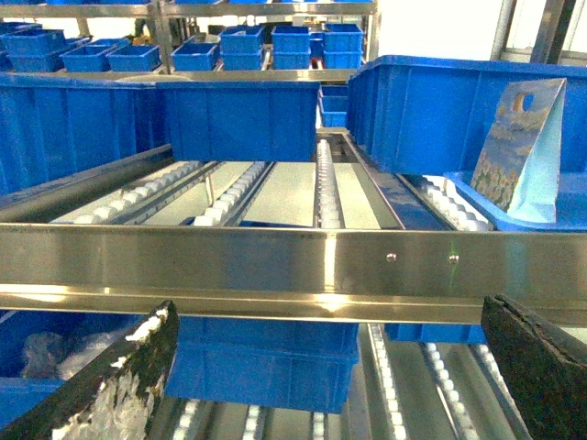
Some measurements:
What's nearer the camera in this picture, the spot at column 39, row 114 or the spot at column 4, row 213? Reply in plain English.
Between the spot at column 39, row 114 and the spot at column 4, row 213, the lens is nearest to the spot at column 4, row 213.

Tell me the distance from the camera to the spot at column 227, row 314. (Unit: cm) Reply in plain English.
The spot at column 227, row 314 lies at roughly 37.2 cm from the camera.

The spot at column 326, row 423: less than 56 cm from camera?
nope

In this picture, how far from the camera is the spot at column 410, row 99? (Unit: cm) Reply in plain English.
The spot at column 410, row 99 lies at roughly 54.9 cm from the camera.

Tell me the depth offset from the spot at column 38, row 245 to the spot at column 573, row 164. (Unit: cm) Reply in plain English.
The spot at column 573, row 164 is more remote from the camera than the spot at column 38, row 245 by 20.2 cm.

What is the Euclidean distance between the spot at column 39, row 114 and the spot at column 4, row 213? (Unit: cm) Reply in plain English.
The straight-line distance between the spot at column 39, row 114 and the spot at column 4, row 213 is 17.0 cm.

